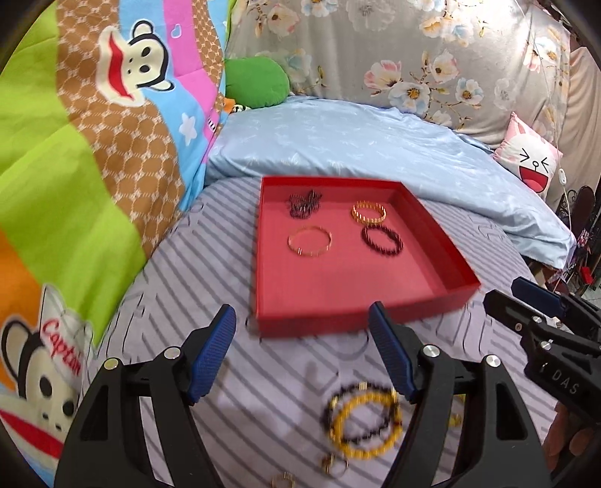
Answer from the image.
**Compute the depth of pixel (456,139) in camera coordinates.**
Somewhere near 33.7 inches.

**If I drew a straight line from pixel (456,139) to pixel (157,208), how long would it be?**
Best guess: 47.5 inches.

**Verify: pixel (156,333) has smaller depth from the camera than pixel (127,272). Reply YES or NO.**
YES.

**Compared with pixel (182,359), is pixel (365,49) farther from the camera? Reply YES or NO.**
YES.

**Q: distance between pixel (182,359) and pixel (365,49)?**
Approximately 47.5 inches.

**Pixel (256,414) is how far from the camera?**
Looks like 6.0 inches.

